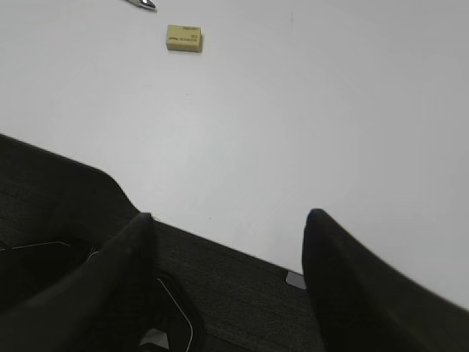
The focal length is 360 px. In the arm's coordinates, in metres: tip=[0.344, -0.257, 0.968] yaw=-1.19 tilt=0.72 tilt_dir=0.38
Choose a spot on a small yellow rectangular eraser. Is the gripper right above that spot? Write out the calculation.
Small yellow rectangular eraser: at (183, 38)
Going straight down, the gripper lands at: (228, 268)
Error right in the image: about -0.041 m
Error up in the image: about 0.201 m
Image right, in the arm's axes = (cos(yaw), sin(yaw)) = (cos(-1.19), sin(-1.19)) = (0.372, -0.928)
Image up, in the arm's axes = (-sin(yaw), cos(yaw)) = (0.928, 0.372)
Move = error right * image right + error up * image up = -0.041 * (0.372, -0.928) + 0.201 * (0.928, 0.372) = (0.171, 0.113) m
Target = tip + move = (0.344, -0.257) + (0.171, 0.113) = (0.515, -0.144) m
Length of the move = sqrt(0.171^2 + 0.113^2) = 0.205 m
Lined up (within 0.02 m)? 0.205 >= 0.02, so no
